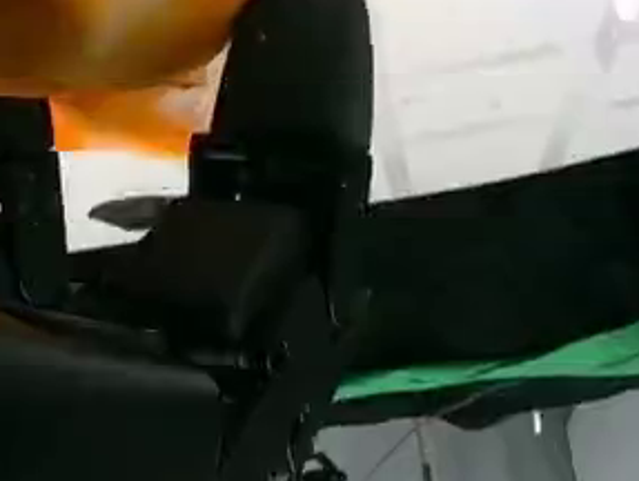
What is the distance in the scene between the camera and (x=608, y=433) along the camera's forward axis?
1.603 metres

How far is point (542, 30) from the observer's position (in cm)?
29.8

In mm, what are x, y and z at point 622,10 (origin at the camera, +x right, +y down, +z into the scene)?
(100, -77, 292)

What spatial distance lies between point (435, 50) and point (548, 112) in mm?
104

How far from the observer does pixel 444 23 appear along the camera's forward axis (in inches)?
11.03

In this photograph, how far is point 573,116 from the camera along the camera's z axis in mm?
399

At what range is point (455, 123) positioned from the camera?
38.0 centimetres

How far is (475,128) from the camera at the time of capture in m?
0.391

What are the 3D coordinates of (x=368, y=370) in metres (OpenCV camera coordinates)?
(0.041, 0.113, 0.787)

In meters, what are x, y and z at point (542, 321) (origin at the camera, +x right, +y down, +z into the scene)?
(0.183, 0.066, 0.756)

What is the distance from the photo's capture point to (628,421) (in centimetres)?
160.4

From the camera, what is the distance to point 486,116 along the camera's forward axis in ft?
1.246

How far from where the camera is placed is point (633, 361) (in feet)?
2.645
